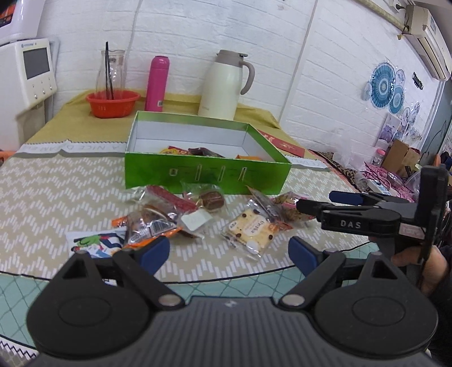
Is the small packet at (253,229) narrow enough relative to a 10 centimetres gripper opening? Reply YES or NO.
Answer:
YES
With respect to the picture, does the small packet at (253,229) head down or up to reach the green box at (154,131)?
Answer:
up
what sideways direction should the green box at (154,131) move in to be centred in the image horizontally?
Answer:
right
